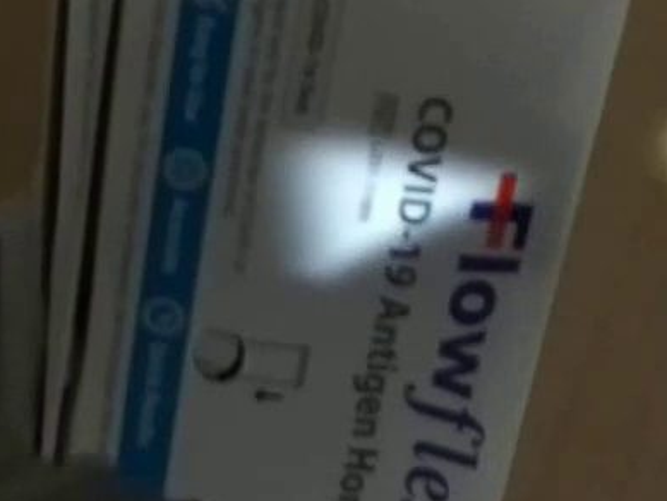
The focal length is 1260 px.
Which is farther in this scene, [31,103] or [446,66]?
[31,103]

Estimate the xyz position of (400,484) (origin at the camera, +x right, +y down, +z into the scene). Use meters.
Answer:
(0.008, 0.032, 0.179)

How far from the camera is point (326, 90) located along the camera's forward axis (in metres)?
0.157

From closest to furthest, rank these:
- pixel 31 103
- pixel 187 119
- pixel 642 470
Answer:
pixel 187 119
pixel 31 103
pixel 642 470

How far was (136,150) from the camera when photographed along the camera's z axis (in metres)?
0.156

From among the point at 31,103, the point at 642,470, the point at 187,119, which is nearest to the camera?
the point at 187,119

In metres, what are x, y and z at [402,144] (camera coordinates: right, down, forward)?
(0.008, -0.013, 0.161)

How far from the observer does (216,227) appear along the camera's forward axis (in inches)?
6.35

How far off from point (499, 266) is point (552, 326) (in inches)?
3.34

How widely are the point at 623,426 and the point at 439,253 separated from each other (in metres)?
0.107

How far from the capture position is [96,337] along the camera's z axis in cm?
16.5

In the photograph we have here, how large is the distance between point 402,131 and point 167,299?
0.121ft

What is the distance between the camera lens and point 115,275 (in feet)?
0.531

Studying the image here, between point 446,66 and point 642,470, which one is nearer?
point 446,66

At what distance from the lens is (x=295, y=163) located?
0.159 metres

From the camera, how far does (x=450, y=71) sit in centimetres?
15.8

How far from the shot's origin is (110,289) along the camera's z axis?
0.533 ft

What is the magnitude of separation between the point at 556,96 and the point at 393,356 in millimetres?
39

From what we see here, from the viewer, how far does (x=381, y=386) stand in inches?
6.81

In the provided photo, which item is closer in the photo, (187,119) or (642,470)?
(187,119)

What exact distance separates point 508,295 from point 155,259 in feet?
0.151

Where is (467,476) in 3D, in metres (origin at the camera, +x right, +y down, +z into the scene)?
(0.017, 0.030, 0.180)
